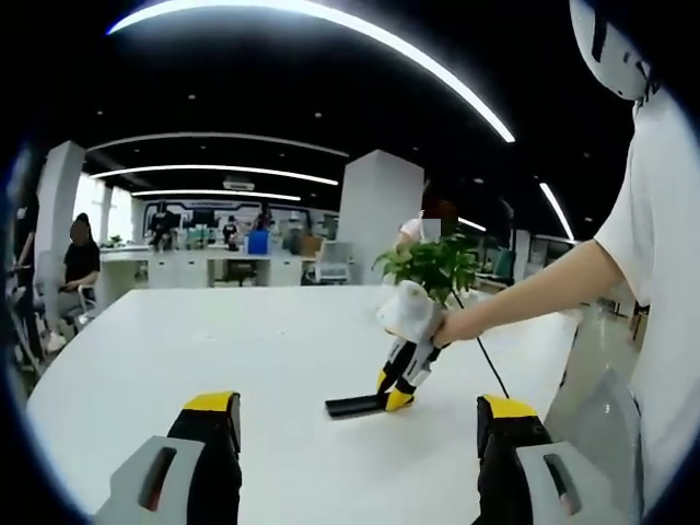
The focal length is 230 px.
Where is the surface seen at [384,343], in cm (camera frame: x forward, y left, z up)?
(61.2, -6.1, -16.7)

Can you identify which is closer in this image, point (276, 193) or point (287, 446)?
point (287, 446)

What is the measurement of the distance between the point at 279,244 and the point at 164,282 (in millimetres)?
1810

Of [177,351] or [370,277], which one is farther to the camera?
[370,277]

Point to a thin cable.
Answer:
(492, 366)

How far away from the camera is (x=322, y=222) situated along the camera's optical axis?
4621mm

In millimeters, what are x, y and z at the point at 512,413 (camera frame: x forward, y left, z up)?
(75, -67, -59)

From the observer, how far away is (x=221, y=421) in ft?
0.225

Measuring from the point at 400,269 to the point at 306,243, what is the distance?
8.053 feet

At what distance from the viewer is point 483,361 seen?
1.732ft

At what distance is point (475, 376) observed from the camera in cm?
45.2

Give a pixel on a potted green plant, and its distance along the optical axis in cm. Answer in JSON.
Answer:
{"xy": [432, 266], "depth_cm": 75.3}

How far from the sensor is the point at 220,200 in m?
4.167

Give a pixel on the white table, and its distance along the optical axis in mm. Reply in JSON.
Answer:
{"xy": [273, 361], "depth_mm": 450}

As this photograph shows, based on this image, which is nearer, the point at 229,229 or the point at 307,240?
the point at 307,240

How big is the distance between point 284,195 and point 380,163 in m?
2.559

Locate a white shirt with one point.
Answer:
(662, 252)

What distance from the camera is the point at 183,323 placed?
52.7 centimetres

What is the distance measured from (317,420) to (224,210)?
16.814 ft

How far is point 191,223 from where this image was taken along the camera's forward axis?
11.969 feet

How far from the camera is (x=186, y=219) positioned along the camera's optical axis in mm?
3574
